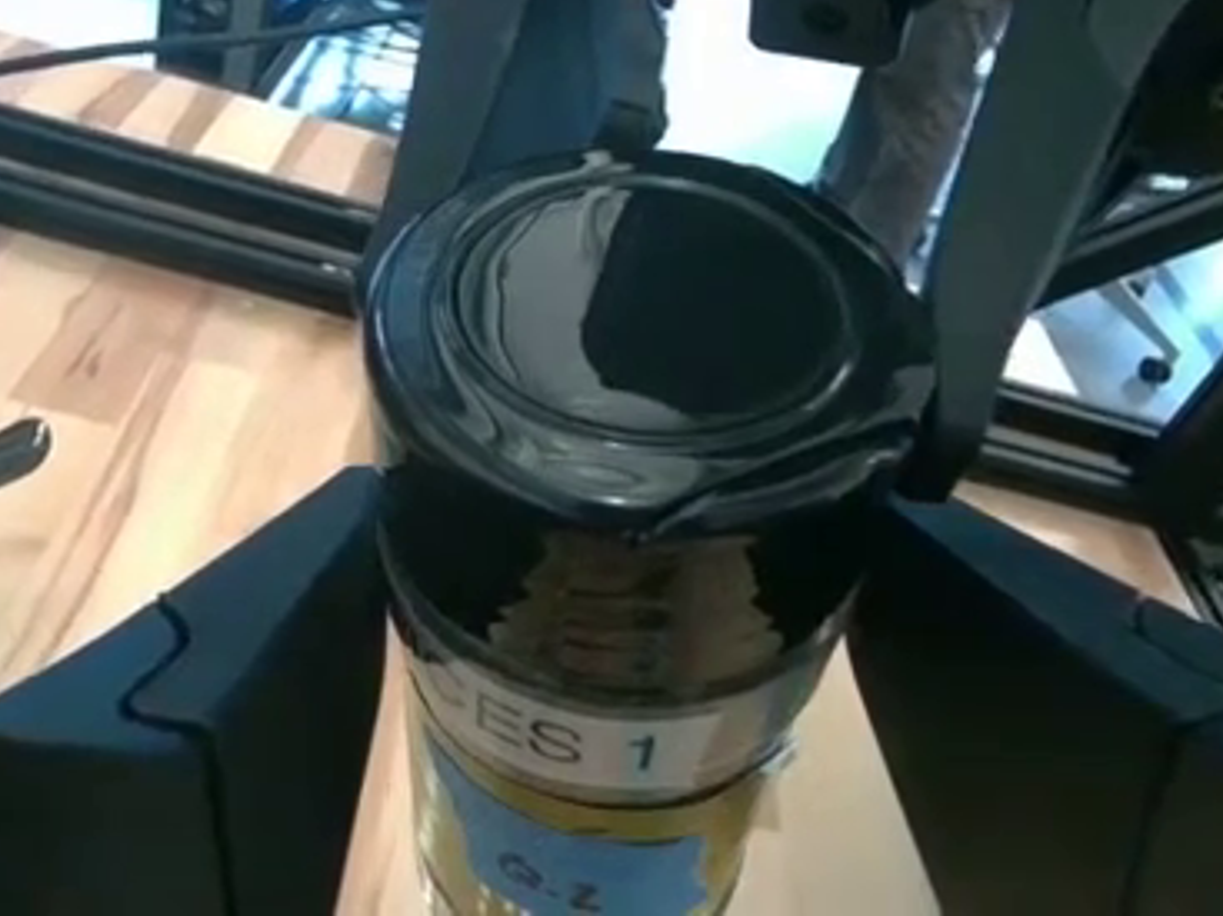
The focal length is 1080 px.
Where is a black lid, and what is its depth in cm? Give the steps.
Pixel: (648, 338)
Endpoints: (368, 343), (931, 343)
Apparent size = 931 - 368 = 563 px
True size ≈ 4.3 cm
Depth = focal length × true size / apparent size = 1080 × 4.3 / 563 = 8.2 cm
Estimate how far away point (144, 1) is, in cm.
265.8
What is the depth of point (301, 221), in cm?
54.8
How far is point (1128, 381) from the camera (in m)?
2.341
